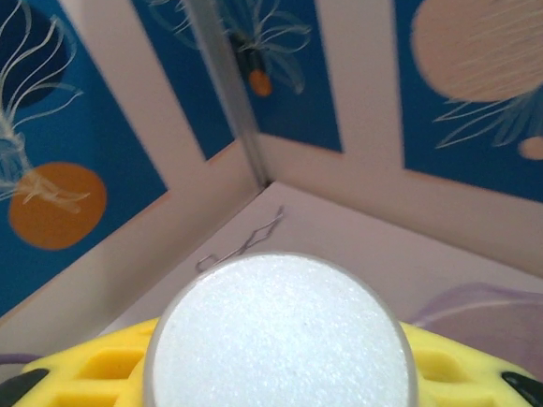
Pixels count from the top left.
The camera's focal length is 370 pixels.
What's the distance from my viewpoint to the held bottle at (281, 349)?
The depth of the held bottle at (281, 349) is 6.0 centimeters.
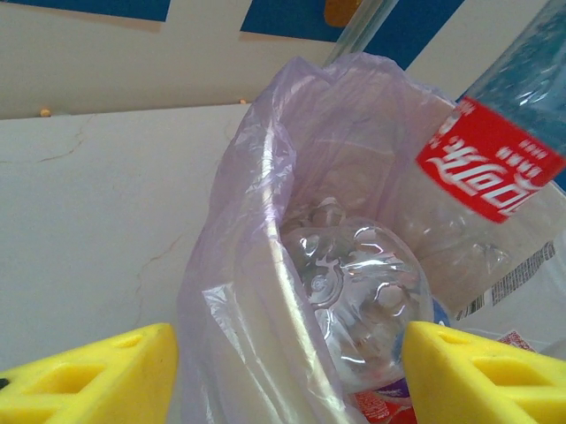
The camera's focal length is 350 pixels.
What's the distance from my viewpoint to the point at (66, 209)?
The depth of the point at (66, 209) is 37.7 centimeters.
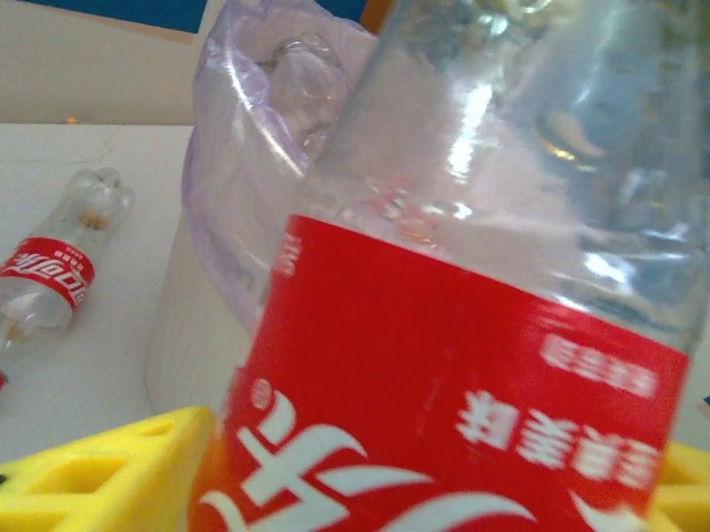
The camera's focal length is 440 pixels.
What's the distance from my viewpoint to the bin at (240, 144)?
The depth of the bin at (240, 144) is 18.5 centimeters.
